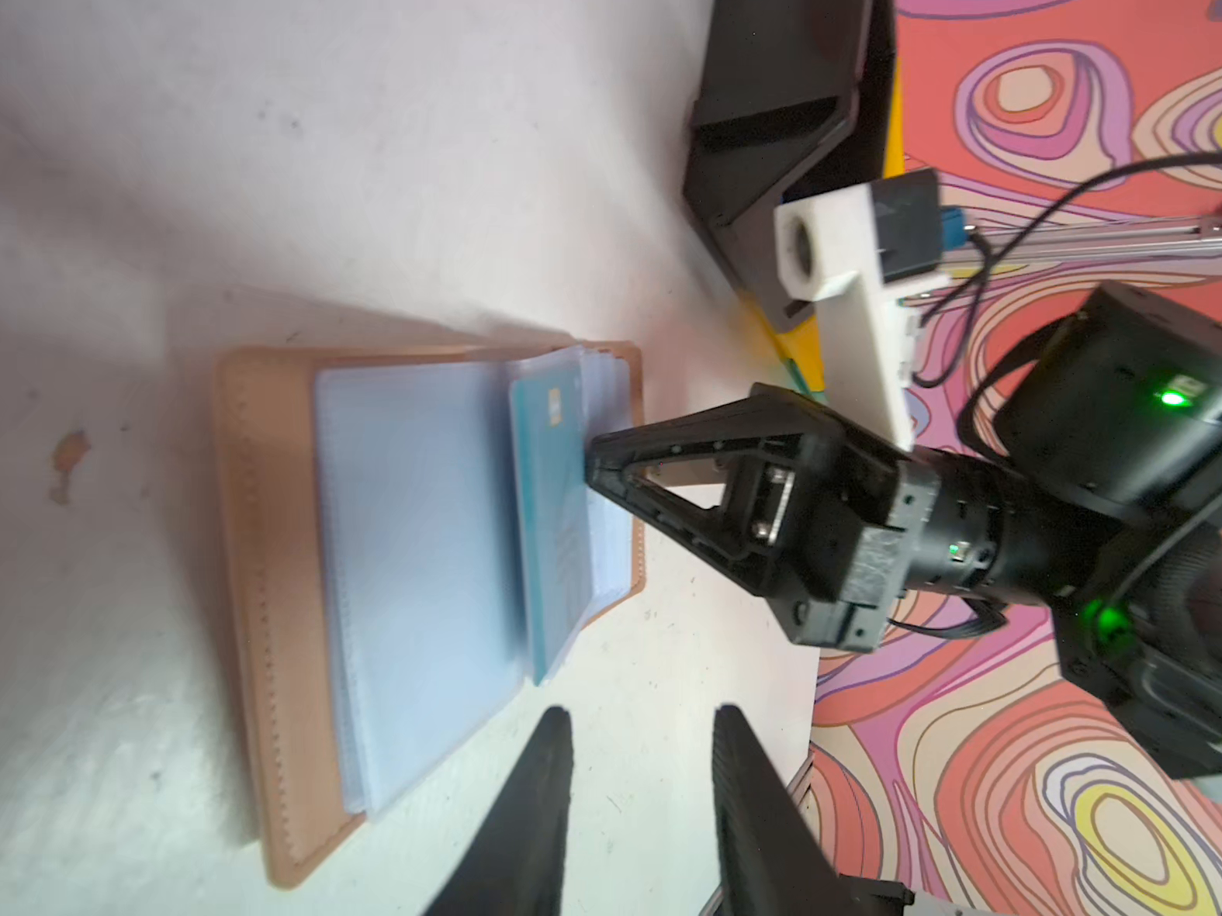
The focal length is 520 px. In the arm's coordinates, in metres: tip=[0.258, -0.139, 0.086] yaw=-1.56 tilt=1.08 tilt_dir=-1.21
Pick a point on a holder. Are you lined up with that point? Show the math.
Holder: at (271, 550)
Where the gripper would land if it went straight down: (403, 649)
Error right in the picture ≈ -0.025 m
Error up in the picture ≈ 0.030 m
Picture right, in the arm's axes = (cos(yaw), sin(yaw)) = (cos(-1.56), sin(-1.56)) = (0.011, -1.000)
Picture up, in the arm's axes = (-sin(yaw), cos(yaw)) = (1.000, 0.011)
Move = error right × picture right + error up × picture up = -0.025 × (0.011, -1.000) + 0.030 × (1.000, 0.011) = (0.030, 0.025) m
Goal = tip + move = (0.258, -0.139) + (0.030, 0.025) = (0.288, -0.114) m
Length of the move = √(0.030² + 0.025²) = 0.039 m
Lined up (within 0.02 m)? 0.039 ≥ 0.02, so no
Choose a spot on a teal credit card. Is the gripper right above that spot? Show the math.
Teal credit card: at (549, 484)
Where the gripper would land if it went straight down: (403, 649)
Error right in the picture ≈ 0.051 m
Error up in the picture ≈ 0.027 m
Picture right, in the arm's axes = (cos(yaw), sin(yaw)) = (cos(-1.56), sin(-1.56)) = (0.011, -1.000)
Picture up, in the arm's axes = (-sin(yaw), cos(yaw)) = (1.000, 0.011)
Move = error right × picture right + error up × picture up = 0.051 × (0.011, -1.000) + 0.027 × (1.000, 0.011) = (0.028, -0.051) m
Goal = tip + move = (0.258, -0.139) + (0.028, -0.051) = (0.286, -0.190) m
Length of the move = √(0.028² + (-0.051)²) = 0.058 m
Lined up (within 0.02 m)? 0.058 ≥ 0.02, so no
